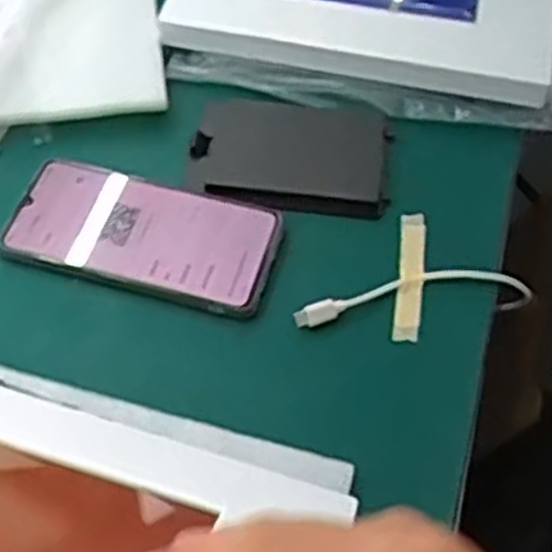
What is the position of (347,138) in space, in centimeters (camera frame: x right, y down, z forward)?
(4.4, -8.4, 54.1)

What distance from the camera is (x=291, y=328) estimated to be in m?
0.471

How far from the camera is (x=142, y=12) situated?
58.4 centimetres

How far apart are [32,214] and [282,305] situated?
0.502 feet

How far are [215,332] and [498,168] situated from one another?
204 millimetres

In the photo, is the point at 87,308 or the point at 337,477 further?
the point at 87,308

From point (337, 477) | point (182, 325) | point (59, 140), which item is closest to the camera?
point (337, 477)

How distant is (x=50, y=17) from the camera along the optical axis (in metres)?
0.562

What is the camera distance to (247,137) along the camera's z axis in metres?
0.538

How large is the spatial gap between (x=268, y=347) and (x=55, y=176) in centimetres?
16.4

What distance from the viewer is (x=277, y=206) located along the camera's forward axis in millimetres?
518

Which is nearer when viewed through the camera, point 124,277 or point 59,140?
point 124,277

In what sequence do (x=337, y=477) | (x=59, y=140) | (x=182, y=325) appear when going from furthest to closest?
(x=59, y=140), (x=182, y=325), (x=337, y=477)

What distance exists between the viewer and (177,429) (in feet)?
1.385

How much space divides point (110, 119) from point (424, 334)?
0.769 ft

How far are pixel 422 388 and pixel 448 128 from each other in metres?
0.184

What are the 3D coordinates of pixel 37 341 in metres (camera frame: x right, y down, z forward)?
(-0.126, 0.035, 0.464)

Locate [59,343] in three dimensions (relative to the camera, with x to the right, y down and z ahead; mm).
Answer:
(-114, 36, 464)

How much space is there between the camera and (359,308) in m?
0.475

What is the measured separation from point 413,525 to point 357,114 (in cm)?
33.3

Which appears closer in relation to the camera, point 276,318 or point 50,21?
point 276,318

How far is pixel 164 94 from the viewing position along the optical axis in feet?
1.795

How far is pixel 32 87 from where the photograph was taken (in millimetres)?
535
